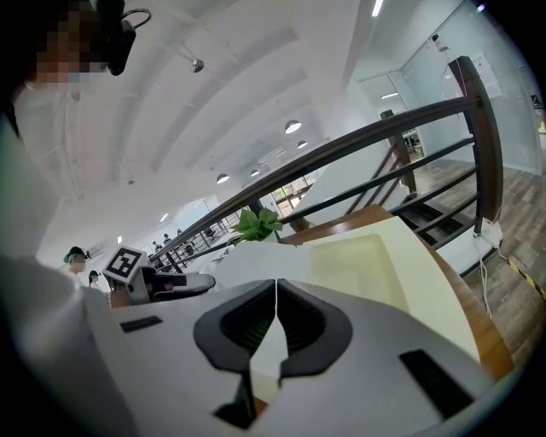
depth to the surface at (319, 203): 57.9 cm
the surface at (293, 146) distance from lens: 556.9 cm
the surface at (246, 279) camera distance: 22.6 cm
